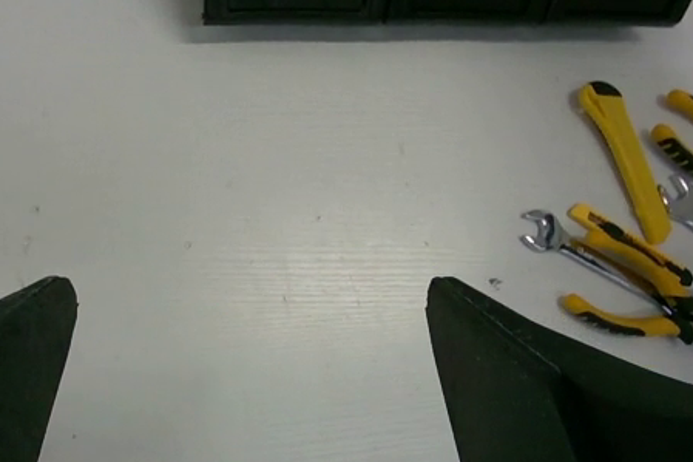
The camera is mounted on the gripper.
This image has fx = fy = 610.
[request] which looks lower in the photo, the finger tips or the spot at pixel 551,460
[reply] the spot at pixel 551,460
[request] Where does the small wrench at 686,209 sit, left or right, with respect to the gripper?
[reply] right
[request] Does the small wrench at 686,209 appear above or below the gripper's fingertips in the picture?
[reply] above
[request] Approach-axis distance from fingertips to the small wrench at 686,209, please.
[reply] 20.6 centimetres
